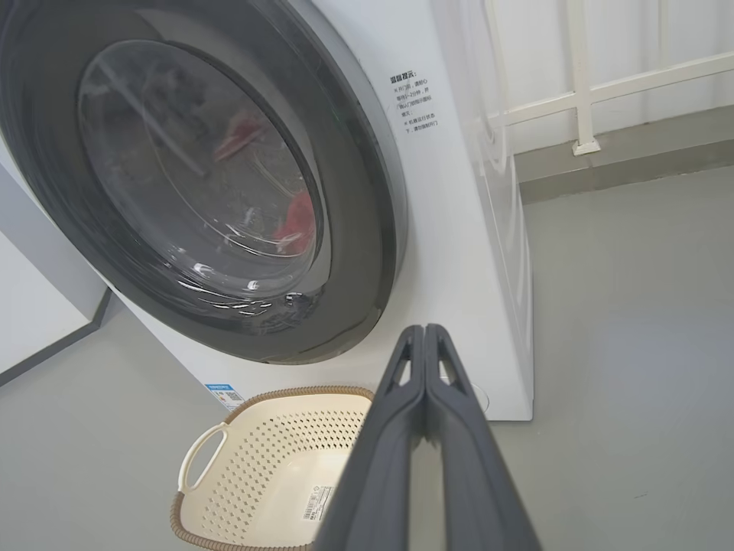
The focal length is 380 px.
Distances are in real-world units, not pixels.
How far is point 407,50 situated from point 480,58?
6.34 inches

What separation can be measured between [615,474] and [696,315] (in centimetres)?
30.8

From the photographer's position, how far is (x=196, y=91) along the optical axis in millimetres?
385

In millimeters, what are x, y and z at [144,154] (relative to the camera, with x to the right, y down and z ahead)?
(-264, -144, 472)

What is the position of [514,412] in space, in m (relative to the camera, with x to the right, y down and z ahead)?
(0.200, 0.187, 0.485)

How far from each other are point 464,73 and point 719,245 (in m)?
0.678

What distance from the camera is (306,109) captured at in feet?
0.942

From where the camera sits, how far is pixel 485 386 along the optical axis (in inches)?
18.44

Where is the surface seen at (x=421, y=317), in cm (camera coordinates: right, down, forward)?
(6.4, 4.9, 42.8)

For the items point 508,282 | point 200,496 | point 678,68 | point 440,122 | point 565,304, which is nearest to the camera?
point 440,122

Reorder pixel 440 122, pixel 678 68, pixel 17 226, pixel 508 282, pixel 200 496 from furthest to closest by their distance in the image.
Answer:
1. pixel 17 226
2. pixel 678 68
3. pixel 200 496
4. pixel 508 282
5. pixel 440 122

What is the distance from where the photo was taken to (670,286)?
23.27 inches

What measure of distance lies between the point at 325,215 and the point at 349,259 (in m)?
0.046

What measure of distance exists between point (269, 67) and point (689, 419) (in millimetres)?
593

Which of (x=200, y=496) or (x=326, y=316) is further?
(x=200, y=496)

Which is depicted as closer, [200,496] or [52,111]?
[52,111]

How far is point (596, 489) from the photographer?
1.316ft

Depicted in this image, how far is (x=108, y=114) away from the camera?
424 millimetres

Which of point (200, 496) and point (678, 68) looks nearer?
point (200, 496)

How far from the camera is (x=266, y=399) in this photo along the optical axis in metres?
0.595

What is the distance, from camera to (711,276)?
57.2 centimetres

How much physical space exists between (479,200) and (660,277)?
531 mm

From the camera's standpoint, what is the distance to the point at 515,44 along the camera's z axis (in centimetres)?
84.6
